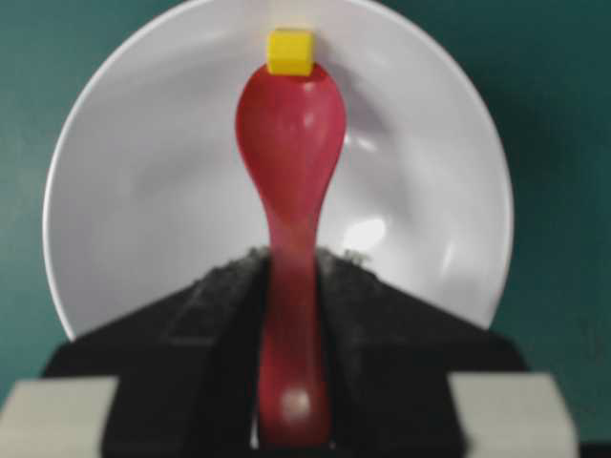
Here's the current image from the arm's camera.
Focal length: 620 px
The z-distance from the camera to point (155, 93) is 22 cm.
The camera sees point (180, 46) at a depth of 21 cm.
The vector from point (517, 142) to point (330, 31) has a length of 9 cm.
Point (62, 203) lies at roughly 22 cm from the camera.
